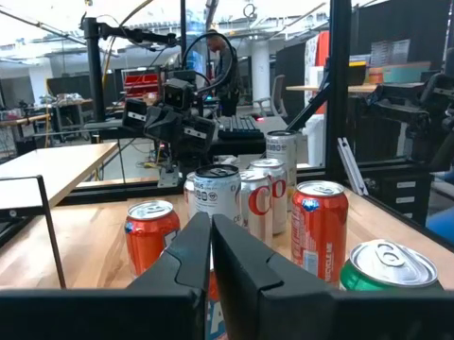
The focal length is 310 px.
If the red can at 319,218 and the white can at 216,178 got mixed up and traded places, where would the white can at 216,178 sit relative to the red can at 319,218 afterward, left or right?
right
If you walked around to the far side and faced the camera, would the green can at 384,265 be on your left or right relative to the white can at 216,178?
left
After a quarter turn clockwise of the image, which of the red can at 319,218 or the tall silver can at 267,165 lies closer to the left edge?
the red can
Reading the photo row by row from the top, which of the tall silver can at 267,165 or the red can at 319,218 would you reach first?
the tall silver can
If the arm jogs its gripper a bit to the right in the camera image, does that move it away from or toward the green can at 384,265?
toward
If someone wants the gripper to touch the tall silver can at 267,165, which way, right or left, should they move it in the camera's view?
right
